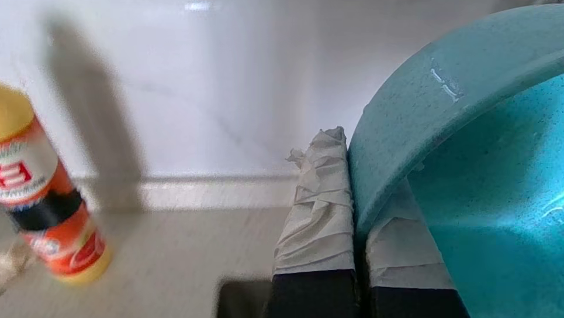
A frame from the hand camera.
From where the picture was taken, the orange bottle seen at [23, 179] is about 31.2 centimetres away.
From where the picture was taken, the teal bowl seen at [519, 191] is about 17.1 centimetres away.
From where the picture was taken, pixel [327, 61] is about 38.1 centimetres away.
